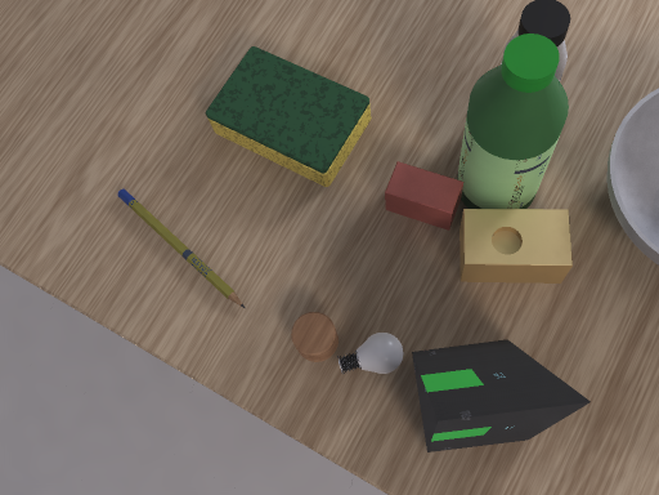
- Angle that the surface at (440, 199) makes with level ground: 0 deg
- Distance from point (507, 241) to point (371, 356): 0.12 m
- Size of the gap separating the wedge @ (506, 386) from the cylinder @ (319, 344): 0.05 m
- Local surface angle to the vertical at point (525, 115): 28 deg
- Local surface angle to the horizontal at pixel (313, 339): 0 deg
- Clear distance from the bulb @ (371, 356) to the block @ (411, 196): 0.09 m
